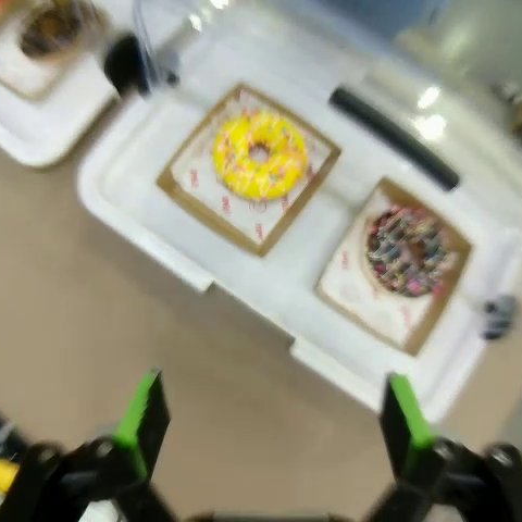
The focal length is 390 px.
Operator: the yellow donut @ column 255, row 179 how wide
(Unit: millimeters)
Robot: About 91 mm
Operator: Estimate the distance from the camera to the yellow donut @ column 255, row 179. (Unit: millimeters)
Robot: About 360 mm
